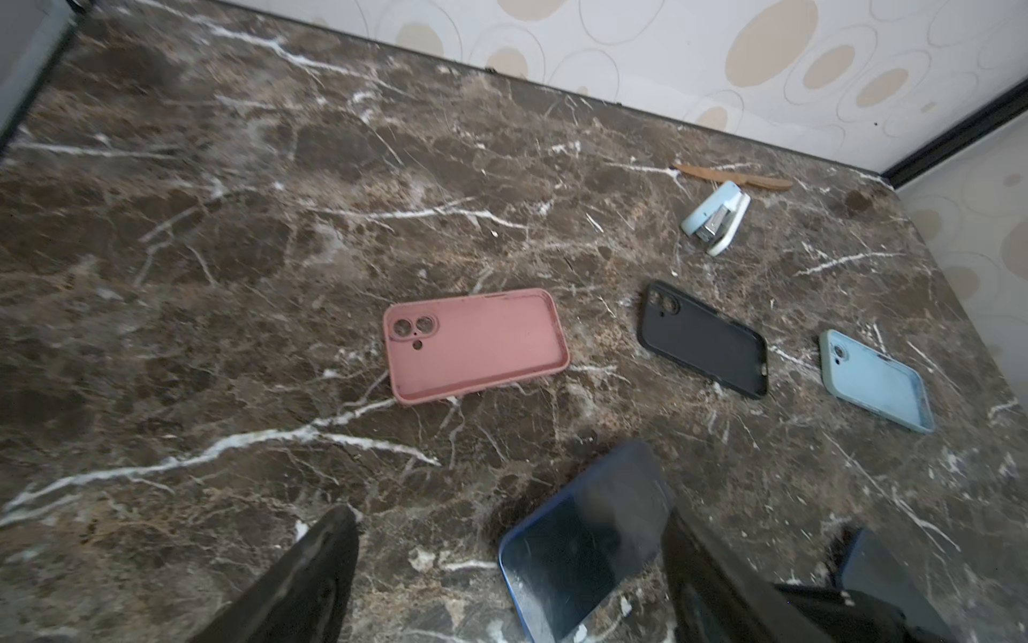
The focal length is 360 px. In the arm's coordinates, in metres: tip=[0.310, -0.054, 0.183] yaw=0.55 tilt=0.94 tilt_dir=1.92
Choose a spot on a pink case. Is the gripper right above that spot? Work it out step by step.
Pink case: at (476, 342)
Spot straight below the gripper: (436, 516)
Offset right in the image ≈ 0.023 m
Offset up in the image ≈ 0.121 m
Image right, in the arm's axes = (cos(yaw), sin(yaw)) = (cos(0.55), sin(0.55)) = (0.853, 0.523)
Image up, in the arm's axes = (-sin(yaw), cos(yaw)) = (-0.523, 0.853)
Move = offset right · image right + offset up · image up = 0.023 · (0.853, 0.523) + 0.121 · (-0.523, 0.853) = (-0.044, 0.115) m
New position = tip + move = (0.310, -0.054) + (-0.044, 0.115) = (0.266, 0.061) m
Distance to move = √((-0.044)² + 0.115²) = 0.123 m
Lined up (within 0.02 m)? 0.123 ≥ 0.02, so no
